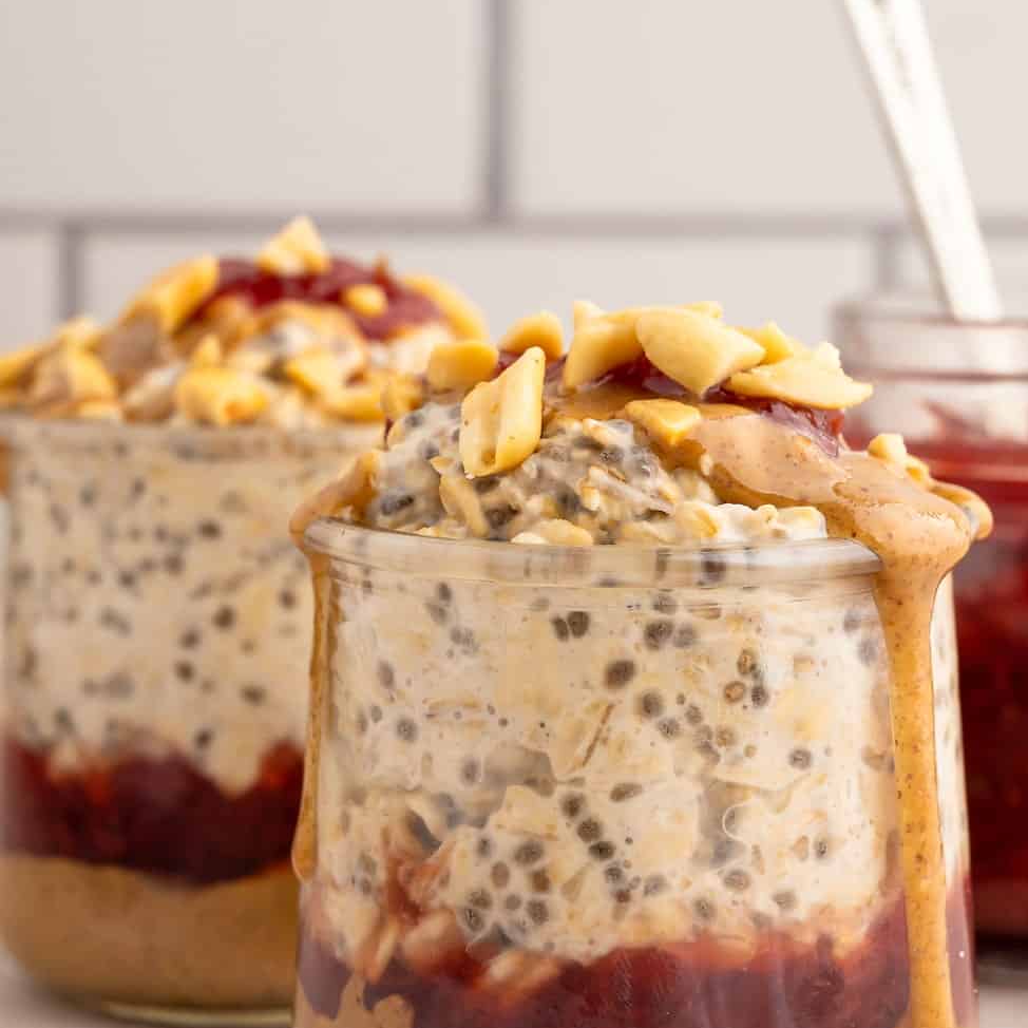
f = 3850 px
Query: Compute the depth of the chopped peanut piece @ column 802, row 382 in camera coordinates. No need to be exact.
Result: Roughly 411 mm from the viewpoint.
Query: Quick one: depth of the glass jar of overnight oats @ column 634, row 830? No need to be exact.
Result: The glass jar of overnight oats @ column 634, row 830 sits about 387 mm away.
Query: distance camera the surface at column 232, row 299
No need to be exact.
Result: Somewhere near 490 mm.
Query: What depth would a depth sensor at the camera report for the surface at column 201, row 995? No need to be exact.
Result: About 476 mm from the camera.
Query: How far away does the surface at column 1011, row 1008 sit from the point where this was shot? No need to be exact.
Result: Looks like 491 mm.
